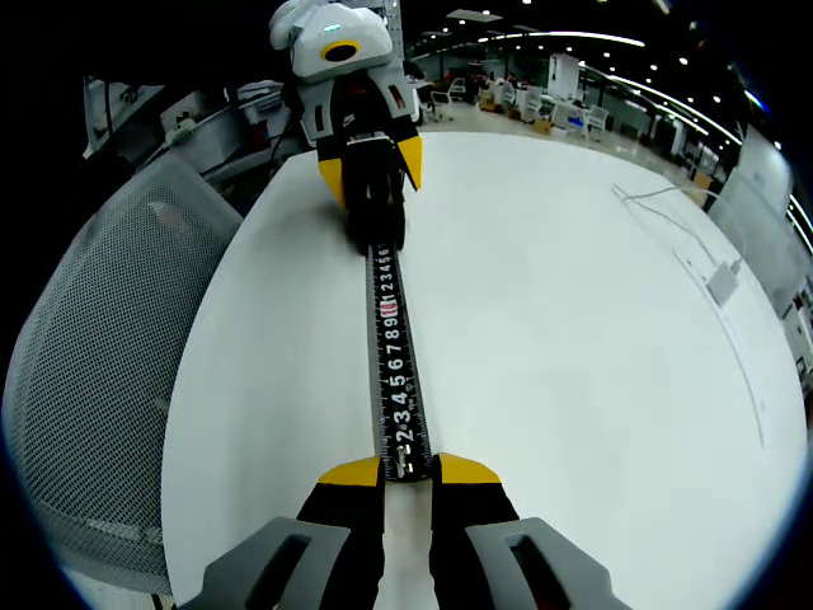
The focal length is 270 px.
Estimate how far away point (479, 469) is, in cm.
8.6
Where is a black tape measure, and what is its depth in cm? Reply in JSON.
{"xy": [404, 450], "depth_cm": 11.5}
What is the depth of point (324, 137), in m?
0.185
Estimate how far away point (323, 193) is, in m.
0.299
